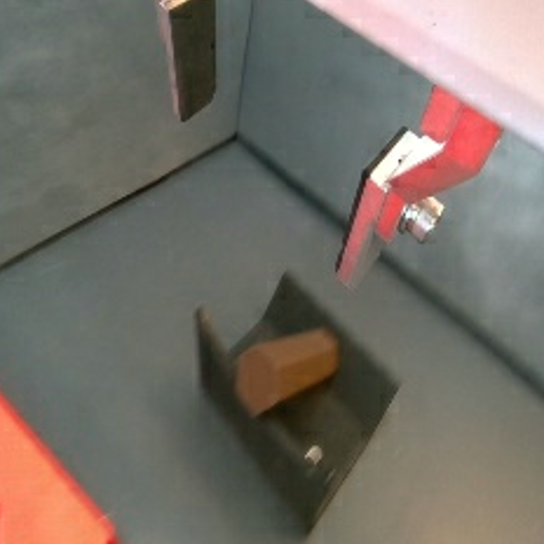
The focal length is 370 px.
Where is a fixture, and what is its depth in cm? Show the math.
Position in the image: (303, 404)
Endpoints: (239, 430), (358, 341)
Size in pixels = √((358 - 239)² + (430 - 341)²) = 149 px
Real size ≈ 11.0 cm
Depth = focal length · real size / size in pixels = 370 · 11.0 / 149 = 27.3 cm
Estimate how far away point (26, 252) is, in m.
0.384
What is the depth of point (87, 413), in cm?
29.4
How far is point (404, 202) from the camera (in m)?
0.102
